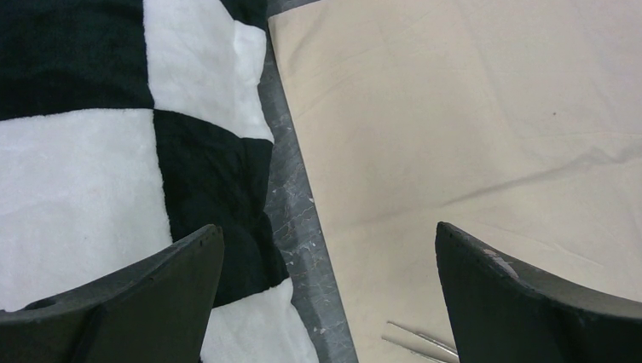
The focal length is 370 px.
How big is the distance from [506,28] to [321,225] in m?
0.337

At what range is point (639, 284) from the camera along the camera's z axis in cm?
37.1

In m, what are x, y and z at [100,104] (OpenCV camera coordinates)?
(-0.152, -0.053, 0.257)

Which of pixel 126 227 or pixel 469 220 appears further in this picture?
pixel 469 220

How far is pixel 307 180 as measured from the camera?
1.402 feet

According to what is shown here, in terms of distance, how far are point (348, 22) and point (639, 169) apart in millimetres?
380

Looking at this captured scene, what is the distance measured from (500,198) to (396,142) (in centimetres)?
13.1

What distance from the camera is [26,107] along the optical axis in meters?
0.246

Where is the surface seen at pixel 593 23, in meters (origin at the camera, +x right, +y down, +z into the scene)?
(0.341, -0.198, 0.448)

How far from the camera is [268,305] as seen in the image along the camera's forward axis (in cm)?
31.3

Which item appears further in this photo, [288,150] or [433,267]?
[288,150]

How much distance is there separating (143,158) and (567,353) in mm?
260

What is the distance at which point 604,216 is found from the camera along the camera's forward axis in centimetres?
38.9

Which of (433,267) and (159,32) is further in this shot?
(433,267)

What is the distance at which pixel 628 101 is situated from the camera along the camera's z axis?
1.377 ft

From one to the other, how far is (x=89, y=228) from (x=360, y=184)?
0.267 m

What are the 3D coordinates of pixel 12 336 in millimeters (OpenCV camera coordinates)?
(-43, 22, 52)

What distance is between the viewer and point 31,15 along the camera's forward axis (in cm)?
27.2

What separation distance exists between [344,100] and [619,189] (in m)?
0.326

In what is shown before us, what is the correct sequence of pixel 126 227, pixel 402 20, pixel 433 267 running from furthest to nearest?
pixel 402 20 → pixel 433 267 → pixel 126 227

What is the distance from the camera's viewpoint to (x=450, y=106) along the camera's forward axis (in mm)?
433

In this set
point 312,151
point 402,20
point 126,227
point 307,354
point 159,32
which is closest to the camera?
point 126,227

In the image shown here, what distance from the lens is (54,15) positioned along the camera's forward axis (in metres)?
0.275
